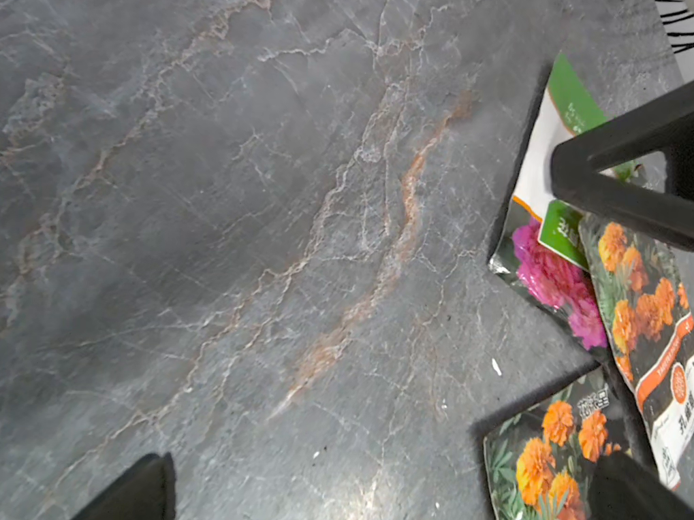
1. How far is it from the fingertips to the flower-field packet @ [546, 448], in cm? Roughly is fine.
17cm
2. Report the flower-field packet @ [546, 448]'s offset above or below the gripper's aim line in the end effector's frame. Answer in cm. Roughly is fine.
11cm down
